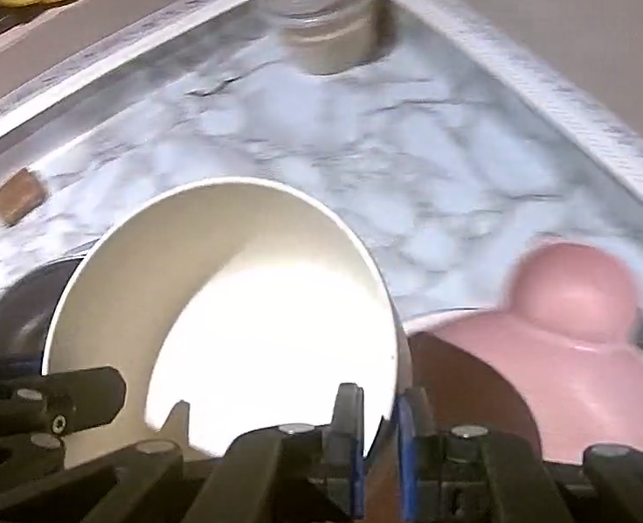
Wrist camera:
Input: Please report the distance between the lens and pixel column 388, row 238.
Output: 0.449 m.
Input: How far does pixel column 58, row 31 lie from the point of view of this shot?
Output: 0.534 m.
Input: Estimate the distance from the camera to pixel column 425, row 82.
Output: 0.538 m.
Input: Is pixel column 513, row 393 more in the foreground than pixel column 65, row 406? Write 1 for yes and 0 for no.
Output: 0
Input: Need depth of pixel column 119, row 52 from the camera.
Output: 0.570 m.
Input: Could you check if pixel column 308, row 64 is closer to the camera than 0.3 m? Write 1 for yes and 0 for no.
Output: 0
